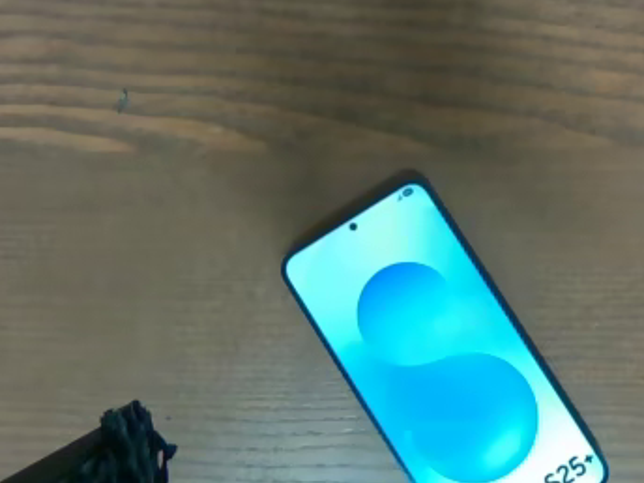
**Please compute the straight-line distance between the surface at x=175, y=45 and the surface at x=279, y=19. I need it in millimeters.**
50

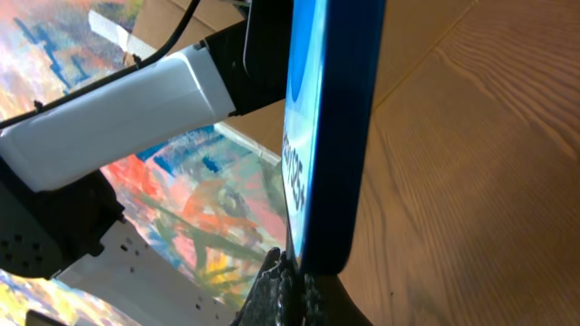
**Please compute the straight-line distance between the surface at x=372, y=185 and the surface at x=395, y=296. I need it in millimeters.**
234

